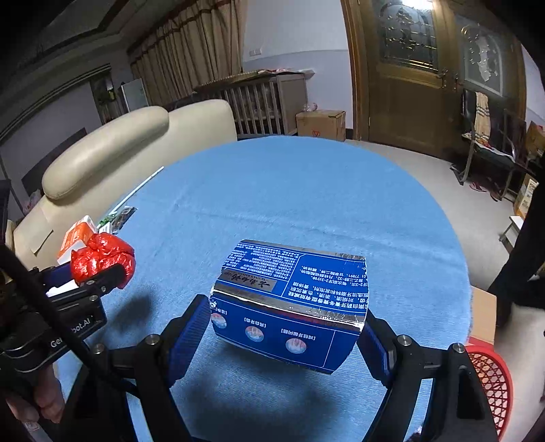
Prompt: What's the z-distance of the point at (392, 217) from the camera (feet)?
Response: 1.0

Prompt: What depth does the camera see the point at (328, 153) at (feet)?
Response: 1.6

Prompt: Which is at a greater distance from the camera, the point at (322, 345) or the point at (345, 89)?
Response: point at (345, 89)

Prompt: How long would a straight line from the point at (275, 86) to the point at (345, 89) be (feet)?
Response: 2.8

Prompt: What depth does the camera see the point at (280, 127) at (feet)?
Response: 6.1

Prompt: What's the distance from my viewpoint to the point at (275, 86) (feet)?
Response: 5.0

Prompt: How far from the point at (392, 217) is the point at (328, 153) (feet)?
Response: 0.9

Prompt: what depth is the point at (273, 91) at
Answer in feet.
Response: 5.2

